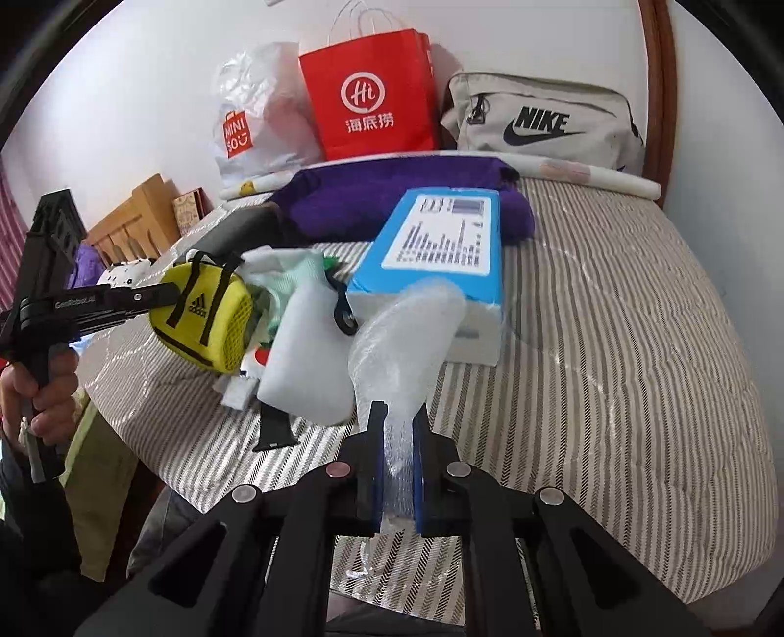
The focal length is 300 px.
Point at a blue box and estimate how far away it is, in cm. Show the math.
Location: (445, 233)
Opposite edges: (356, 271), (501, 277)
Size in pixels = sqrt((501 - 356)^2 + (277 - 271)^2) = 145 px
Real size: about 8.6 cm
Depth = focal length * real size / size in pixels = 300 * 8.6 / 145 = 17.8 cm
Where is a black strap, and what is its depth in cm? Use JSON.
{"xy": [232, 261], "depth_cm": 20.7}
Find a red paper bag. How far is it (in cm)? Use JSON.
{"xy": [371, 89], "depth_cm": 41.3}
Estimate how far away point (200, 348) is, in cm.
18.7
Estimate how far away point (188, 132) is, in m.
0.611
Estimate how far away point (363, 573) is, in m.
0.117
